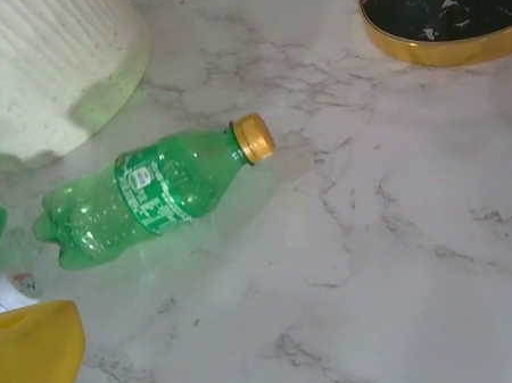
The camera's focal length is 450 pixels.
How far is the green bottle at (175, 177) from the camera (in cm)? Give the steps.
Physical size ≈ 15.2 cm
Opposite edges: (49, 240), (267, 132)
Size in pixels = √((267 - 49)² + (240 - 132)²) = 243 px
Distance from the camera = focal length · physical size / size in pixels = 450 · 15.2 / 243 = 28.1 cm
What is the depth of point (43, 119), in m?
0.385
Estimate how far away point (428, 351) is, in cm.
20.7
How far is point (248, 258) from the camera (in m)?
0.275
